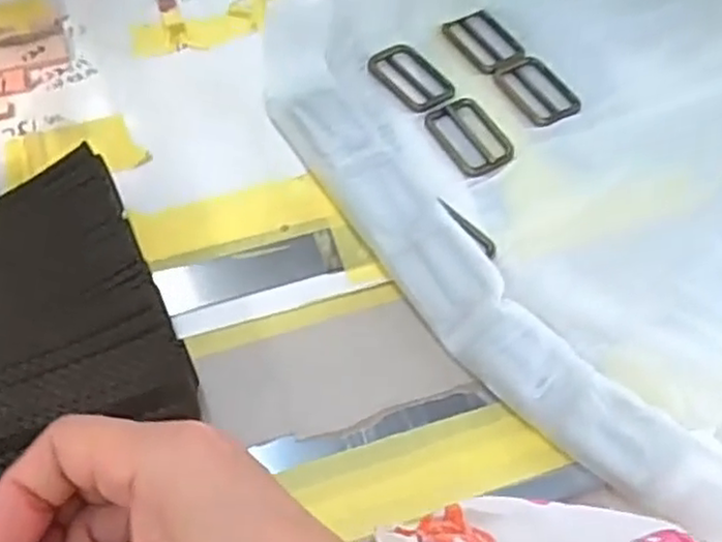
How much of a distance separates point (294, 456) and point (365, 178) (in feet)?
0.404

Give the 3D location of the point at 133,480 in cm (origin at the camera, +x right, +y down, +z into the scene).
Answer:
(-5.8, 5.4, 18.7)

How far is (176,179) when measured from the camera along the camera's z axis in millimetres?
344

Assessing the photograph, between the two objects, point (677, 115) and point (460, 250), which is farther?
point (677, 115)

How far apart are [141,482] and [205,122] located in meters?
0.218

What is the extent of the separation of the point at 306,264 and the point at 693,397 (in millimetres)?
166

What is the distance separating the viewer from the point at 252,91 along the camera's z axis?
37.4 centimetres

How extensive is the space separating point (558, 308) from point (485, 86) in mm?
135

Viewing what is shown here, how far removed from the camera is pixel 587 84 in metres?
0.378

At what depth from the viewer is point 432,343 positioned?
300 mm

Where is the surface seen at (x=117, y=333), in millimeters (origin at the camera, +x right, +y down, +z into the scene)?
(-88, 23, 265)

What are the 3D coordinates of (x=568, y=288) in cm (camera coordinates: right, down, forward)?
(8.8, 0.7, 31.1)

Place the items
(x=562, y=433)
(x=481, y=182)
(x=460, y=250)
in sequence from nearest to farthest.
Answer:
(x=562, y=433), (x=460, y=250), (x=481, y=182)

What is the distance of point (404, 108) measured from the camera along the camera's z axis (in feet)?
1.202

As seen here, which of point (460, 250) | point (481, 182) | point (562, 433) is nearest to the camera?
point (562, 433)

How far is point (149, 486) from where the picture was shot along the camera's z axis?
187mm

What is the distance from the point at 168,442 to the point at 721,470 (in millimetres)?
191

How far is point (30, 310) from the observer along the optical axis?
263 millimetres

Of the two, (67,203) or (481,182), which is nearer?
(67,203)

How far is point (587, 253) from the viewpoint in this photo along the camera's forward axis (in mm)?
320

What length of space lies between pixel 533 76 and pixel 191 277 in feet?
0.678

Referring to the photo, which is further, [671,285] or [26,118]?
[26,118]

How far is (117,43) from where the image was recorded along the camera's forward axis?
1.277 feet
